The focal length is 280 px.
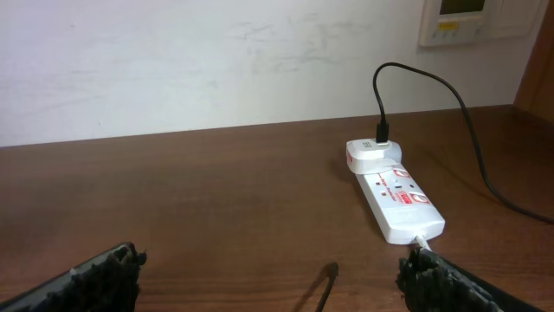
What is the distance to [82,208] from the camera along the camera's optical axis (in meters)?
0.41

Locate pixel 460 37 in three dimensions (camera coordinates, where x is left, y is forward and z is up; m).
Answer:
(-0.361, 0.540, 0.228)

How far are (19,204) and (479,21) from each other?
857 mm

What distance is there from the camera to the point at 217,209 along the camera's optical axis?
0.38 m

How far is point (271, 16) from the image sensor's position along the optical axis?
525mm

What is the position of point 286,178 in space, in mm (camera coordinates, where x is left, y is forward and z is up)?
(-18, 437, -35)

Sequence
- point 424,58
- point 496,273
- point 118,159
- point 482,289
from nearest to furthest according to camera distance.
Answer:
point 482,289, point 496,273, point 118,159, point 424,58

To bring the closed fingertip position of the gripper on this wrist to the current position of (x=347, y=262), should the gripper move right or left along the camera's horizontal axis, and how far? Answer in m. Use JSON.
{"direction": "right", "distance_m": 0.077}

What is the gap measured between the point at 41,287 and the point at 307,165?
1.371 feet

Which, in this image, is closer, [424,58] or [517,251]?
[517,251]

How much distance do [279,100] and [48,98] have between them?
1.565 ft

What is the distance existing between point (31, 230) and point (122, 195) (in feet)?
0.38

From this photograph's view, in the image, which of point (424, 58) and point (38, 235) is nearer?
point (38, 235)

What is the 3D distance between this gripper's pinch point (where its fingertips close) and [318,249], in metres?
0.23

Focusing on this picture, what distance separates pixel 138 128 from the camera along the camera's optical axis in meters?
0.62

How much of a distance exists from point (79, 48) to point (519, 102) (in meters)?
0.92

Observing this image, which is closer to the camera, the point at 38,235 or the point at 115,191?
the point at 38,235

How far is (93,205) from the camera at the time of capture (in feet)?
1.35

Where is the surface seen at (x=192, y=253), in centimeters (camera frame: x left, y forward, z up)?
(9.4, 32.0, -11.2)

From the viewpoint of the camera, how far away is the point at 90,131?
0.61 m

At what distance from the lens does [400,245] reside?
30.7cm

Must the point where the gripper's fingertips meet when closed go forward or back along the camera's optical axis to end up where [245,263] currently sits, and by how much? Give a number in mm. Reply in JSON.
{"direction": "forward", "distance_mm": 208}

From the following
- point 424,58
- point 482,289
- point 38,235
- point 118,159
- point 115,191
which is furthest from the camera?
point 424,58

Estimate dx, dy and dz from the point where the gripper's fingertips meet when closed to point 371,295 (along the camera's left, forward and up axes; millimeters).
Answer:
(-91, 166, -95)

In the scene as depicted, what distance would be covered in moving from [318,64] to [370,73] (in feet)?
0.37

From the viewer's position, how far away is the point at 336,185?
0.41 meters

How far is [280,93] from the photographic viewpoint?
0.59m
